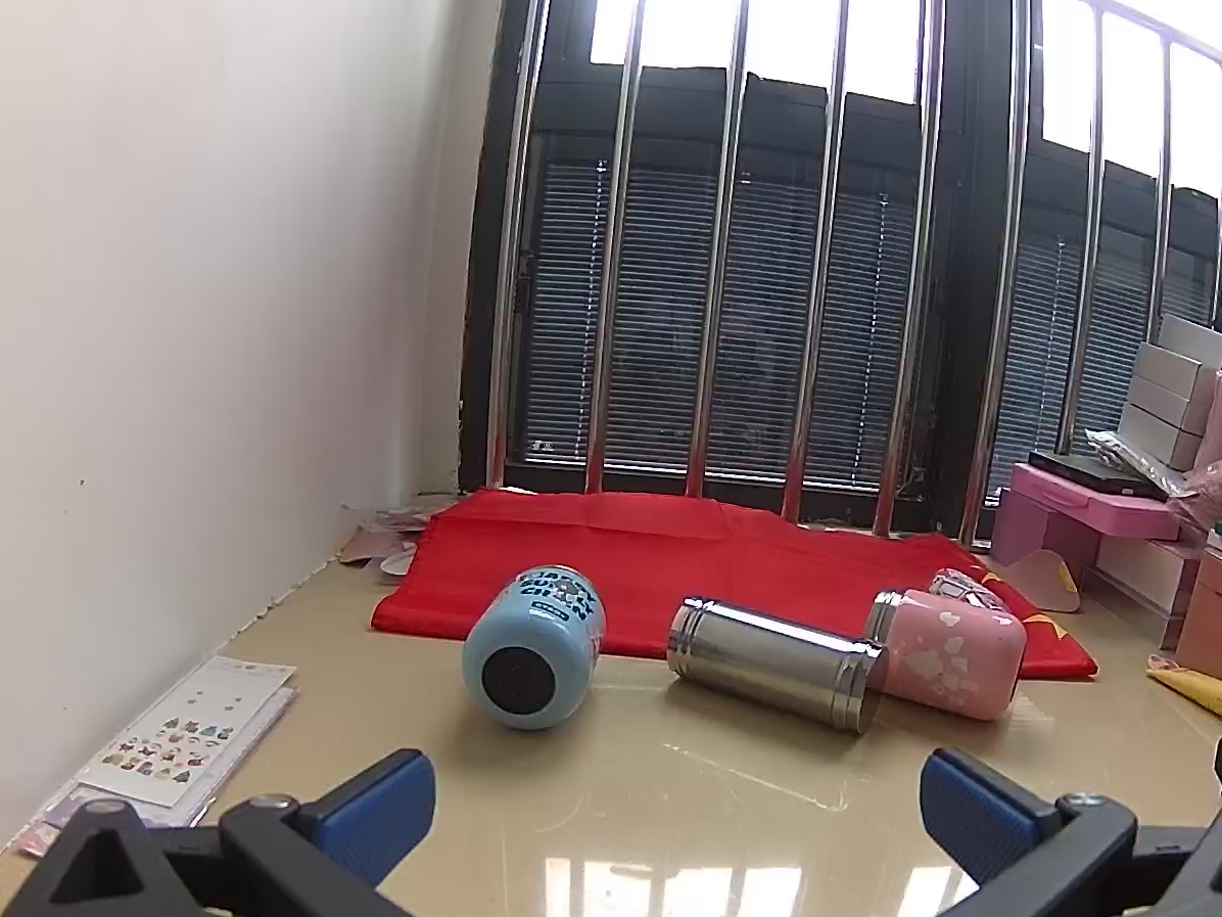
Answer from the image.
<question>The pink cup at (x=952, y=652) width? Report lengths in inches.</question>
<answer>Roughly 3.2 inches.</answer>
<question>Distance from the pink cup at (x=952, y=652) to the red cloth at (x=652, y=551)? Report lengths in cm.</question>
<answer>That's roughly 33.2 centimetres.</answer>
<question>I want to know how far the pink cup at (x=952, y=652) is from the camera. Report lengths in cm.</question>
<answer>The depth is 52.5 centimetres.</answer>
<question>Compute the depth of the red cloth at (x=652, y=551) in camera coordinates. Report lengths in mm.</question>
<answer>Roughly 758 millimetres.</answer>
